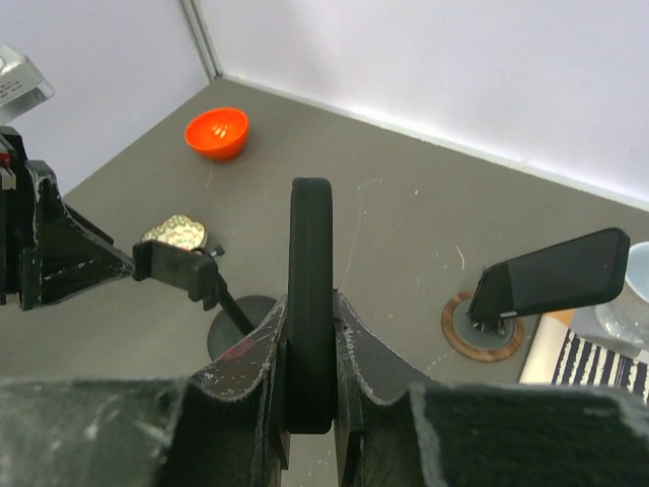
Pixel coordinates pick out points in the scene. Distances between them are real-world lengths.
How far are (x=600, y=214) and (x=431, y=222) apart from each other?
0.24 meters

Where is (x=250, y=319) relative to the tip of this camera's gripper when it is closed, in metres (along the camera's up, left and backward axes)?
(-0.072, 0.090, -0.361)

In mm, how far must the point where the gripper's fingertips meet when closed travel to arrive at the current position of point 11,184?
205

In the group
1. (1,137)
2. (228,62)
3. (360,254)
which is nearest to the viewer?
(1,137)

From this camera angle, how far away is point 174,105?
899 mm

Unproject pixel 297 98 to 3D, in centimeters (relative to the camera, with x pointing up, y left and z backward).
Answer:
(31.1, 5.6, -83.5)

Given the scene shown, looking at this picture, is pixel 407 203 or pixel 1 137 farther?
pixel 407 203

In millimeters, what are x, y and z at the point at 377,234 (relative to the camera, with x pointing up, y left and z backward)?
(18, -79, -588)

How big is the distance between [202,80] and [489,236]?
0.74m

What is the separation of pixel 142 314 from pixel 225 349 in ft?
0.48

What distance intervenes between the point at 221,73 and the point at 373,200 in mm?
566

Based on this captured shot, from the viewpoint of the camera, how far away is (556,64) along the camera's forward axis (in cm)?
52.8

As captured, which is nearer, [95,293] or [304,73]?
[95,293]

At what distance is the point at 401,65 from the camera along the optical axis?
26.14 inches

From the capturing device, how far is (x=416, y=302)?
515 mm

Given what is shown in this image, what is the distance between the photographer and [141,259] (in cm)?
35.2

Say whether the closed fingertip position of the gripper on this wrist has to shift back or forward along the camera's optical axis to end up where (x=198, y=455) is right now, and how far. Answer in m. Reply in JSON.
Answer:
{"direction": "back", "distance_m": 0.112}

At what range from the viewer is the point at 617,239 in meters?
0.32

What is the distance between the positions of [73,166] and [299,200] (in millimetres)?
819

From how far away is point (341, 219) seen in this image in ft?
2.01

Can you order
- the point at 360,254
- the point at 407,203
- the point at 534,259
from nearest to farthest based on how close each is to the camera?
the point at 534,259, the point at 360,254, the point at 407,203

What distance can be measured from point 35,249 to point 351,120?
2.006ft

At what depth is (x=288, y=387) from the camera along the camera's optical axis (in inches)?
3.70

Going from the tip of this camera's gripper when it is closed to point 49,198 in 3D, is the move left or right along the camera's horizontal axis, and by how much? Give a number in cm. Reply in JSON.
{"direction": "left", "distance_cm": 16.8}

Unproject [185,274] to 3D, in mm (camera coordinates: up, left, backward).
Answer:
(-24, 120, -341)

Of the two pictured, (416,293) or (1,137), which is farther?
(416,293)

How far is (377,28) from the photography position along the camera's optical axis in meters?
0.64
